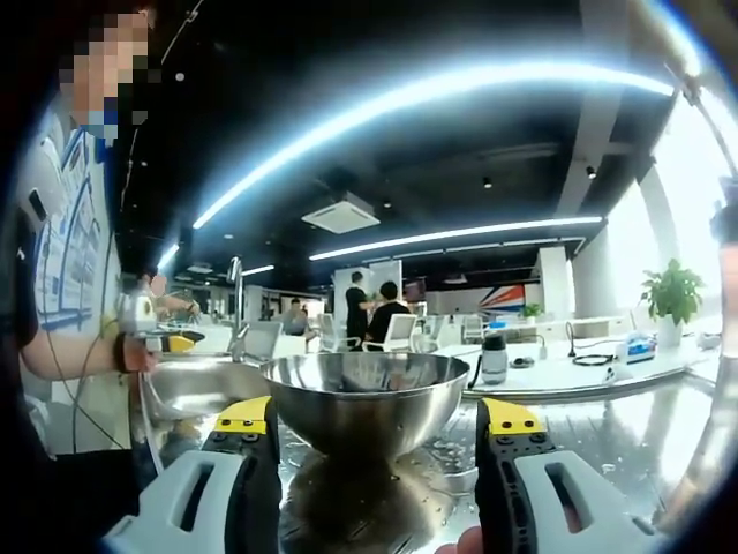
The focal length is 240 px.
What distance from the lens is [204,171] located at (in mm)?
2400

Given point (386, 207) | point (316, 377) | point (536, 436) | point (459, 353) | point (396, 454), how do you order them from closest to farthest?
point (536, 436) → point (396, 454) → point (316, 377) → point (459, 353) → point (386, 207)

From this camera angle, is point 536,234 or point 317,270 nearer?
point 536,234

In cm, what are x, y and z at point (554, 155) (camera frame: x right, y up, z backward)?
(217.9, 163.1, -218.7)

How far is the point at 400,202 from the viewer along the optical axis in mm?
3628

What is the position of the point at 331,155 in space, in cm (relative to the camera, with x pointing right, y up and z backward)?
(-59.3, 153.2, -256.9)

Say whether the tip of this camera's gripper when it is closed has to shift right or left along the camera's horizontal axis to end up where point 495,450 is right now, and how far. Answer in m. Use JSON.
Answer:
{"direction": "right", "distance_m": 0.026}

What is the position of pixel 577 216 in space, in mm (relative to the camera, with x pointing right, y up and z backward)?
(3618, 1258, -3315)

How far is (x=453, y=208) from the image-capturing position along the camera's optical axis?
3.71 meters

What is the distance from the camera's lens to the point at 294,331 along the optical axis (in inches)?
170.67

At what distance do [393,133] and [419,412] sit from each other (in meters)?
2.72

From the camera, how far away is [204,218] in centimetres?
338.9

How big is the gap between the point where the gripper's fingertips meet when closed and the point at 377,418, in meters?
0.04

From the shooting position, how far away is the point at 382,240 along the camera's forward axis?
4.86 metres

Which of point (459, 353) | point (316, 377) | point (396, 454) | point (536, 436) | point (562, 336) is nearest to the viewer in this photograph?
point (536, 436)

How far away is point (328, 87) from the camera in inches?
64.01

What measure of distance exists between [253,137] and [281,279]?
3.92m

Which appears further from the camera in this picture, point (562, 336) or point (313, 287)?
point (313, 287)

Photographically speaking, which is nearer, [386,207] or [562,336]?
[562,336]

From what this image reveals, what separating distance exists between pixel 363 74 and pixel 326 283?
4.59 metres

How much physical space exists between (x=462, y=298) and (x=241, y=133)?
17.424ft

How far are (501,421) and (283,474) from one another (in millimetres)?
193

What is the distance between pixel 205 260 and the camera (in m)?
5.24

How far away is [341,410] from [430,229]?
4.54 m

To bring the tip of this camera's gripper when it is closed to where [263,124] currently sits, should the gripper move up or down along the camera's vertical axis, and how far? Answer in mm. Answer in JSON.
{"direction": "up", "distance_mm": 1740}

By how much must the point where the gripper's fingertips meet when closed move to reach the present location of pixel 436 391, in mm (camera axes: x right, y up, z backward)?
(25, -16, -21)

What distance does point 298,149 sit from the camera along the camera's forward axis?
216.2 centimetres
